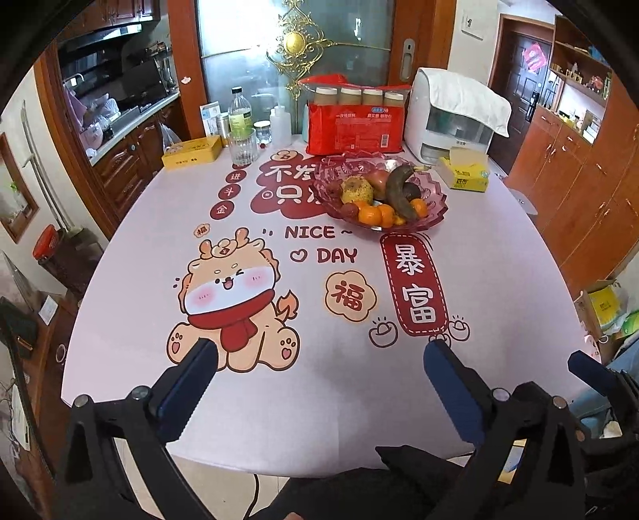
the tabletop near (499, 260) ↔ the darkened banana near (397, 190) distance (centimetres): 27.9
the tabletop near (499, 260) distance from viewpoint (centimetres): 42.9
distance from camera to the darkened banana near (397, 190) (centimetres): 42.0
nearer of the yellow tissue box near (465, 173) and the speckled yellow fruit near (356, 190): speckled yellow fruit
